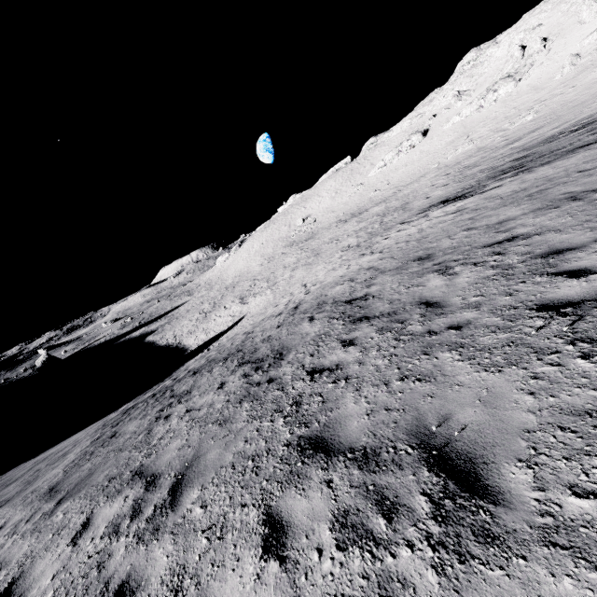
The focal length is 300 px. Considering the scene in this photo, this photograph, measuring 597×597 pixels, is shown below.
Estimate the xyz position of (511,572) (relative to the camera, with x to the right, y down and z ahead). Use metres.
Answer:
(1.44, 1.85, 2.02)

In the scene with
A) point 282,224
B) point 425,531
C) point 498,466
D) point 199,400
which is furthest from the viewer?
point 282,224

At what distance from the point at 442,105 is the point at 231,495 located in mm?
75318

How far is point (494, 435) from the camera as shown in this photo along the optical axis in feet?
9.72

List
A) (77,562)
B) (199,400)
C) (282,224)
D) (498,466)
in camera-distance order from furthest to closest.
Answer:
(282,224) > (199,400) > (77,562) > (498,466)

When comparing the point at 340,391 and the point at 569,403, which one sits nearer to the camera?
the point at 569,403

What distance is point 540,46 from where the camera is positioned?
4309cm

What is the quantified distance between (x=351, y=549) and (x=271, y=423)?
275 cm

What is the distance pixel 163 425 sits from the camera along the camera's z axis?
26.9 ft

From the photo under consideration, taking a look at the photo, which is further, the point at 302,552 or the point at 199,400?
the point at 199,400

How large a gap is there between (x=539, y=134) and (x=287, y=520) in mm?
35925

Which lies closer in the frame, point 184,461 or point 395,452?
point 395,452

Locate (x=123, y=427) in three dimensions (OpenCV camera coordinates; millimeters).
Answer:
(-6139, 4534, 10477)

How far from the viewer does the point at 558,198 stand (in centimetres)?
869

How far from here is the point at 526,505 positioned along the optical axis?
2.31m

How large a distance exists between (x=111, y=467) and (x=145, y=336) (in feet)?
211

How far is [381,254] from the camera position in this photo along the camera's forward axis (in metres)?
15.3

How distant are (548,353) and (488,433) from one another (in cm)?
144

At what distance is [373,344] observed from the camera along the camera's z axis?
6.02 m

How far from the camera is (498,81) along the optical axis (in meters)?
46.8

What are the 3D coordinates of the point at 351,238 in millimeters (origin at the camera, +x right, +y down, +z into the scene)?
(6108, -6973, 34594)

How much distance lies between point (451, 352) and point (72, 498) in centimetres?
828

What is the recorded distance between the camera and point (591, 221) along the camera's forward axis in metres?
6.20
